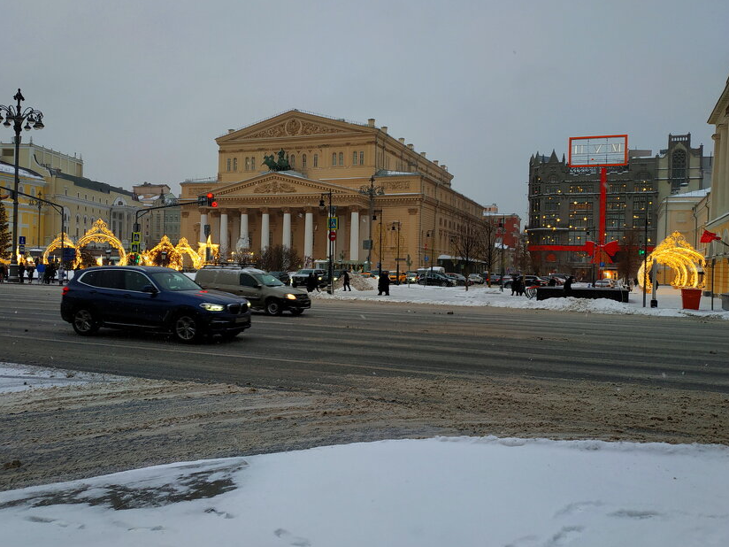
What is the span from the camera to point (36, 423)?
21.4 ft

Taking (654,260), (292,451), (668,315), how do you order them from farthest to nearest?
(654,260) > (668,315) > (292,451)

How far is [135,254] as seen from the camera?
4636 centimetres

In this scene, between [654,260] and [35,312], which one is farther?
[654,260]

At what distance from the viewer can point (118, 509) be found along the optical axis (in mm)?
3941

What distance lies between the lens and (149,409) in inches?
285

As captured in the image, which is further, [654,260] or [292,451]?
[654,260]

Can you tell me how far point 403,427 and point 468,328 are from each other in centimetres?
1273

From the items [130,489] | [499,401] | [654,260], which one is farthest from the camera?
[654,260]

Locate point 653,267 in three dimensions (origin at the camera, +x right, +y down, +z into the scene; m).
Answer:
(15.09, -0.30, 34.32)

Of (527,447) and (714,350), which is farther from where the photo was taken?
(714,350)

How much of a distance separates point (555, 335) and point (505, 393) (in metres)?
9.55

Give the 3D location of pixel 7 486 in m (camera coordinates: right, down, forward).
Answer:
(-2.66, 1.59, 4.60)

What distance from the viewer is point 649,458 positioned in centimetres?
524

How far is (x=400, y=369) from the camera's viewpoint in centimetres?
1060

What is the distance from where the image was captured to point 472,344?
14.6 metres

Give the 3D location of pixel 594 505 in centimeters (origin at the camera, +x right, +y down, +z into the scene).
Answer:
(145, 146, 411)

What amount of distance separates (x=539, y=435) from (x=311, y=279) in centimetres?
3536

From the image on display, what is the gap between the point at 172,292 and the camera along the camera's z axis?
1383 cm

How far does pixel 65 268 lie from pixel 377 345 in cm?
4576

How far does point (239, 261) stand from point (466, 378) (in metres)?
71.2

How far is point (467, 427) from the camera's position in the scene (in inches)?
258

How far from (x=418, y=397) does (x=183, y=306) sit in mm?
7064
